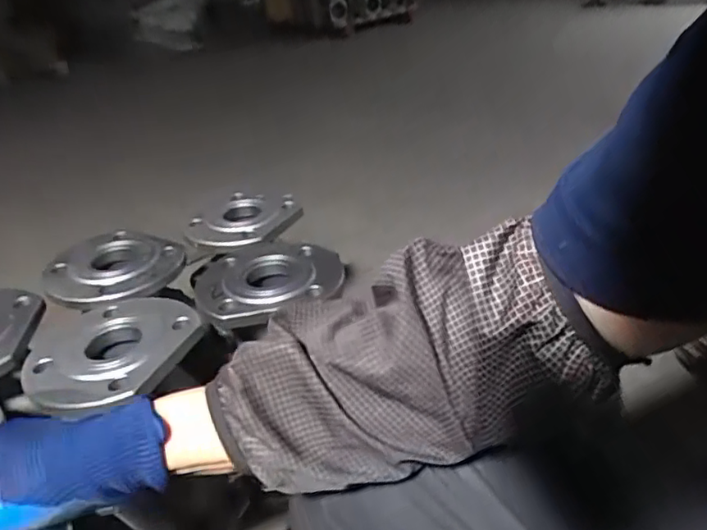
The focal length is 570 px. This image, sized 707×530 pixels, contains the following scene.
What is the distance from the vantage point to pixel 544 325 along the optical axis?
0.867 ft

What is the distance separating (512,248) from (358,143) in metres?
1.318

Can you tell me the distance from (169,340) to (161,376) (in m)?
0.038

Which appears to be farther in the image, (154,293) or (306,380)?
(154,293)

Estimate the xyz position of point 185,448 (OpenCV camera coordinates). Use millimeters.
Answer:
(-95, 104, 322)

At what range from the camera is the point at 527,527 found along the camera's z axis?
0.338 meters

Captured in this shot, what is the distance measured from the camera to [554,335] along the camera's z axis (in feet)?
0.876

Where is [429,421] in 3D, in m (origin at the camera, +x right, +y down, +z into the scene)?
(0.042, 0.087, 0.318)

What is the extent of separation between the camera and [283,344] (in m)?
0.314

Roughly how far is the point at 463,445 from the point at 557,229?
13.8cm

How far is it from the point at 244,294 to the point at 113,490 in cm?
28.4

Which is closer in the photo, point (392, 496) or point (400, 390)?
point (400, 390)

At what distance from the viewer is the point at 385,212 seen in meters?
1.666

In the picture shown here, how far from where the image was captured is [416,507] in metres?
0.343

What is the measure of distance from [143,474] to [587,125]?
1.951 m

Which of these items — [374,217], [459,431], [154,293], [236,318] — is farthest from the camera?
[374,217]

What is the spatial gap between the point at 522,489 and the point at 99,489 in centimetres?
24.4

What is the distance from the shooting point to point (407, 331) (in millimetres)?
303

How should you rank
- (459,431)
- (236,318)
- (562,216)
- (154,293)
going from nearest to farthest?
(562,216)
(459,431)
(236,318)
(154,293)

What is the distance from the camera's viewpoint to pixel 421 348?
11.99 inches

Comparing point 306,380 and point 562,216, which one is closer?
point 562,216

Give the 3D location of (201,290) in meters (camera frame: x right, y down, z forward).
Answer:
(-0.163, 0.027, 0.610)

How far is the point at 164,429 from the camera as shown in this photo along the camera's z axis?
12.42 inches
